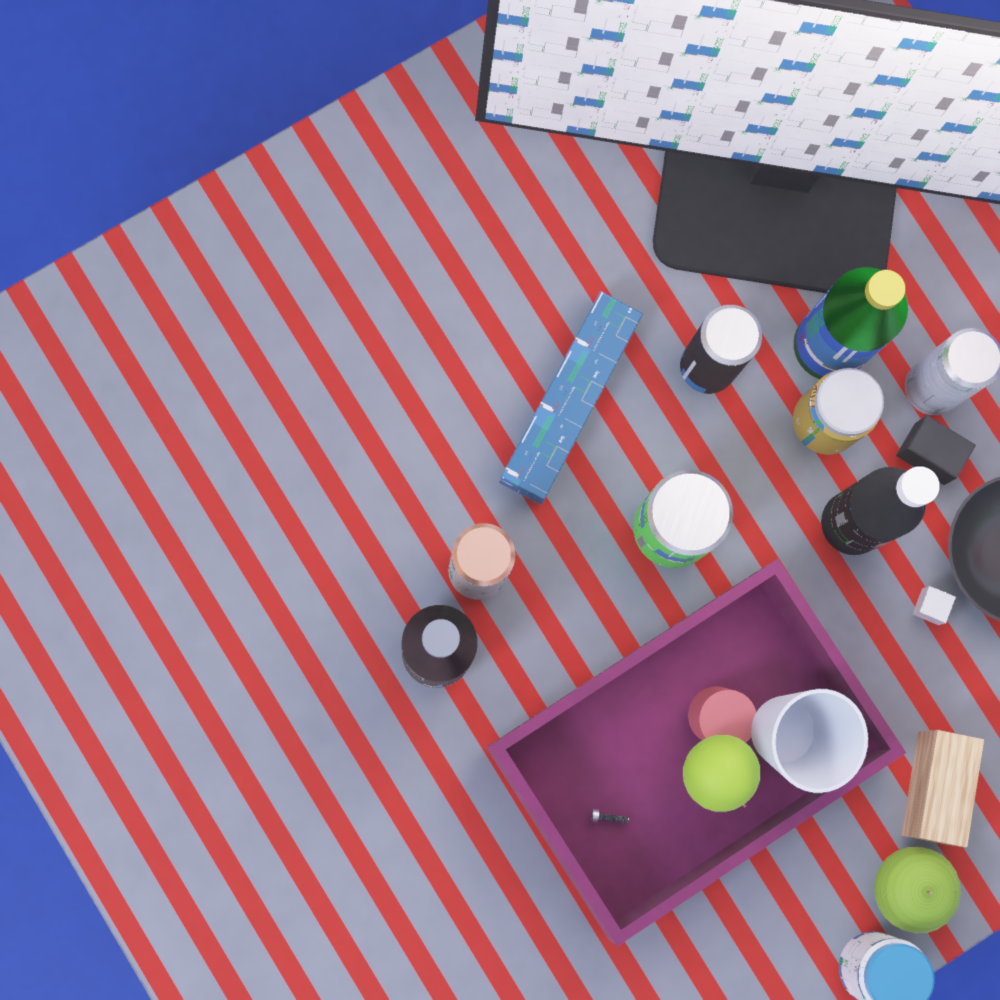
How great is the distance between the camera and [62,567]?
1.72 meters

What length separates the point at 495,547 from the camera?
1604mm

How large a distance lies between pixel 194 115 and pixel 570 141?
0.85 metres

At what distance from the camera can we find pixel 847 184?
5.883 ft

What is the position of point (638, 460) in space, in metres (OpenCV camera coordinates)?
(0.127, -0.036, 1.757)

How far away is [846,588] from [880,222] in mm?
344

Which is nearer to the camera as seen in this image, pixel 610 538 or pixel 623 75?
pixel 623 75

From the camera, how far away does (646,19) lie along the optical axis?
1427 mm

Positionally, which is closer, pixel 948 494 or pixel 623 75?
pixel 623 75

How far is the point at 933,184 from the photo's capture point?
168.8cm

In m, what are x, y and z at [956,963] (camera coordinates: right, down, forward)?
(0.567, 0.576, 2.381)

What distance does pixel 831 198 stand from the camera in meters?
1.79

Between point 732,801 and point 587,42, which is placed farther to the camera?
point 732,801

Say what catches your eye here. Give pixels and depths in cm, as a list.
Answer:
- bottle (438,645): 153.9 cm
- box (570,398): 172.5 cm

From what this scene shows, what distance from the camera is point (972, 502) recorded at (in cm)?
173.9

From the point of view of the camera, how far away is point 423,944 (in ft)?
5.53

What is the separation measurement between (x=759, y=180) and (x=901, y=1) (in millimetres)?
237

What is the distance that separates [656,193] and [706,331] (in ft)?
0.70
